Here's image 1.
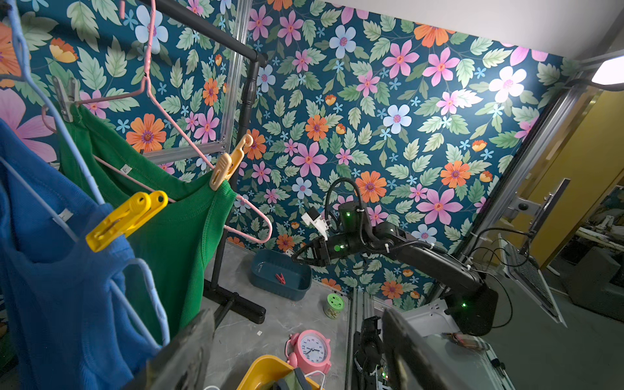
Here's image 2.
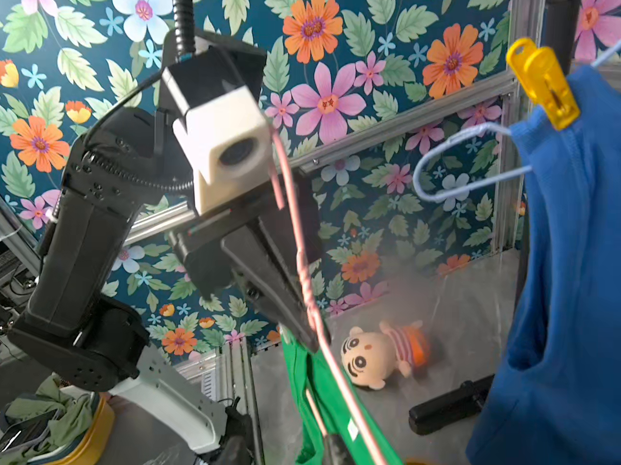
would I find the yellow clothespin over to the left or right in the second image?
right
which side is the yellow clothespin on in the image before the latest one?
left
